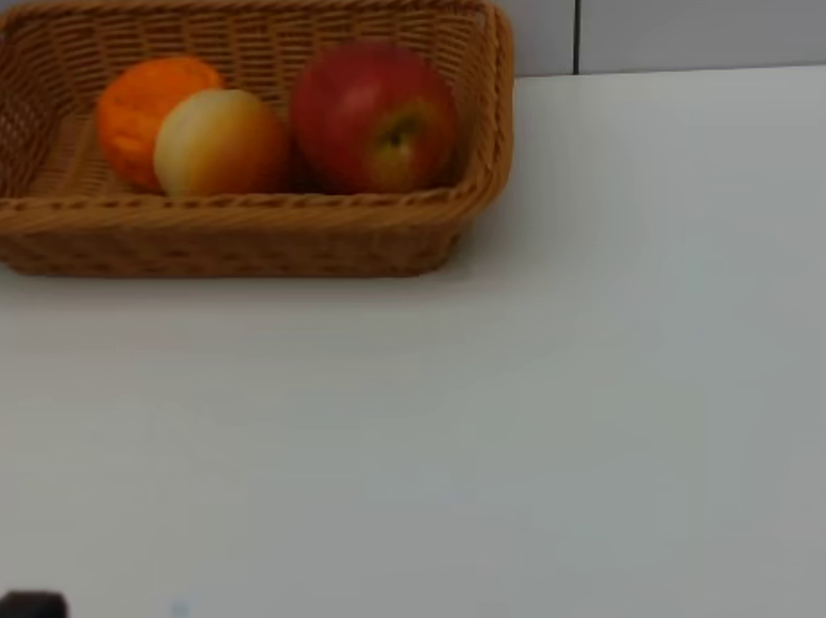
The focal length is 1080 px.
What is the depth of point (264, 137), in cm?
52.7
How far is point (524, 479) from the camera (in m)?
0.462
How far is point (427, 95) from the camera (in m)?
0.535
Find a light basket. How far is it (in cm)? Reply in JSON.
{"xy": [208, 235], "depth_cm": 51.2}
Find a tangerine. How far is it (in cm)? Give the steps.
Location: (146, 106)
Edge pixels: (111, 166), (182, 56)
Size in the image = √((182 − 111)² + (166 − 56)²) = 131 px
Actual size ≈ 6.8 cm
Depth = focal length × actual size / size in the image = 1080 × 6.8 / 131 = 56.1 cm
